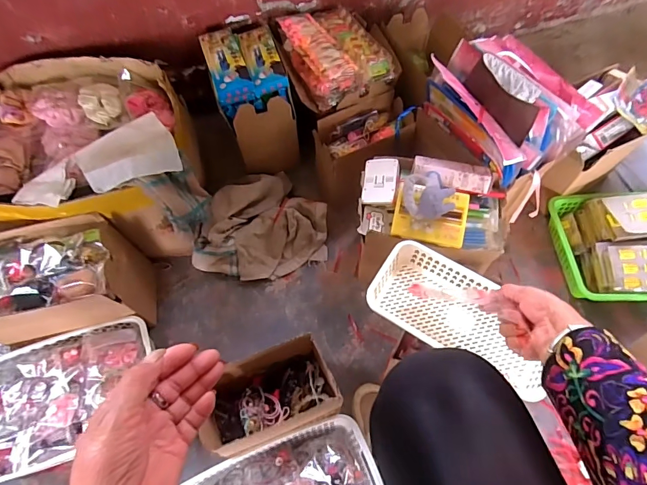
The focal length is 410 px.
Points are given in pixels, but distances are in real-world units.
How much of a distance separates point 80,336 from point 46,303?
0.119m

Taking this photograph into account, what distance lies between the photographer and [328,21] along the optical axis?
35.43 inches

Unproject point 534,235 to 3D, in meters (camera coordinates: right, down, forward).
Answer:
(0.484, -0.017, 0.921)

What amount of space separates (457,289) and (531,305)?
157mm

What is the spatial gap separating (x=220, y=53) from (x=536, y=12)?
1.009 m

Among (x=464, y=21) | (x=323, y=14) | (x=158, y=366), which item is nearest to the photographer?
(x=158, y=366)

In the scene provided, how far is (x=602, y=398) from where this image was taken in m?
0.345

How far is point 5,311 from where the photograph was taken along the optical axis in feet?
2.020

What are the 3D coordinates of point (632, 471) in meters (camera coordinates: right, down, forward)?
(0.228, 0.169, 0.293)

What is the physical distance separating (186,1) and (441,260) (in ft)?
2.352

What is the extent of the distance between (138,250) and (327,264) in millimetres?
372

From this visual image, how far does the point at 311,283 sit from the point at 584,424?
0.567m

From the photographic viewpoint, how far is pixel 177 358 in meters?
0.327

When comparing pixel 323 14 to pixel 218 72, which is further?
pixel 323 14

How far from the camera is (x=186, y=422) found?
0.340 metres

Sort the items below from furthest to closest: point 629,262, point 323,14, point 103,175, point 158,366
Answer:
point 323,14, point 629,262, point 103,175, point 158,366

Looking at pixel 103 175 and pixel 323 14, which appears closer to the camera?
pixel 103 175

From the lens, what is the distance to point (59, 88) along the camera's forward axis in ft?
2.541

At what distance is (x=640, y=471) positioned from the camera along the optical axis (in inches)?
11.36

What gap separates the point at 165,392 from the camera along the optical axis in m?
0.333

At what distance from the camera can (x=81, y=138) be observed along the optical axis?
0.752 meters

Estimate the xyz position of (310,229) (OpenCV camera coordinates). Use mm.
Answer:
(-27, -27, 851)

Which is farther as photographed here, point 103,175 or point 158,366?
point 103,175
